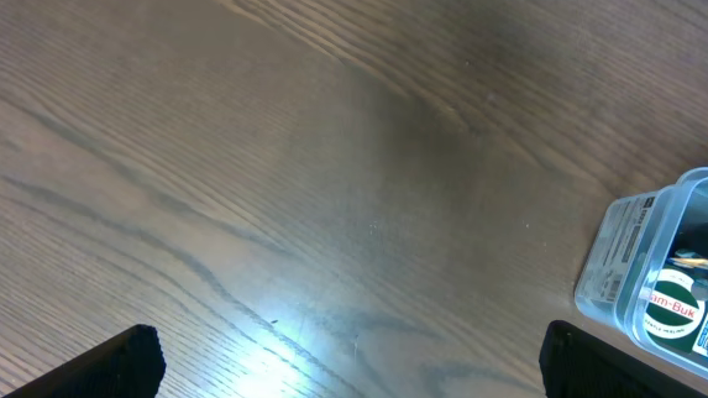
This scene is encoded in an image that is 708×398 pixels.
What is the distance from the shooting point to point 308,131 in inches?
15.11

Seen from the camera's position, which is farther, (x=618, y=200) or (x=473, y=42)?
(x=473, y=42)

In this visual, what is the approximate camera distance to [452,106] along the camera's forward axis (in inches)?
15.14

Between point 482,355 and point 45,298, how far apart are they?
415 millimetres

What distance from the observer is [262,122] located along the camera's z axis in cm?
38.5

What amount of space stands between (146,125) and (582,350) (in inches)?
16.12

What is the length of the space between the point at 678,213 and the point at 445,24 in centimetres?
25.1

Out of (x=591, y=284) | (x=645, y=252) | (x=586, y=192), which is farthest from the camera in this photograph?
(x=586, y=192)

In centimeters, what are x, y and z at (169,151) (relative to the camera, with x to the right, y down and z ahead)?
(-17.9, -4.6, 38.3)

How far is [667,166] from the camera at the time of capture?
379mm

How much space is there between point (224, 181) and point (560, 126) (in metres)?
0.32

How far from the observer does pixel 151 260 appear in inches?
14.71

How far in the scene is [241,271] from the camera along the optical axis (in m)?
0.37

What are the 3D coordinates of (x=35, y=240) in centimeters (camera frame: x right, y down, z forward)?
(-31.1, 4.0, 37.6)

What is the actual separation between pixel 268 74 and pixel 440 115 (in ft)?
0.56

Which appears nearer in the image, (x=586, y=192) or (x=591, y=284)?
(x=591, y=284)

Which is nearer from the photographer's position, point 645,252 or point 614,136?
point 645,252

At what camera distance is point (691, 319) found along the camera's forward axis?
0.33 metres

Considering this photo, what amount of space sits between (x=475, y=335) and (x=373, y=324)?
0.302ft

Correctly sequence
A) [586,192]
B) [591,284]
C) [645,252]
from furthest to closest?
[586,192] > [591,284] > [645,252]

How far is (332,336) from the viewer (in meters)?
0.37

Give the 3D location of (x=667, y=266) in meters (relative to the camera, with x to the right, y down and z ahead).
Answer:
(0.261, 0.056, 0.339)

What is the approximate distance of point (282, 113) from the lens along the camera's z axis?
0.39 meters
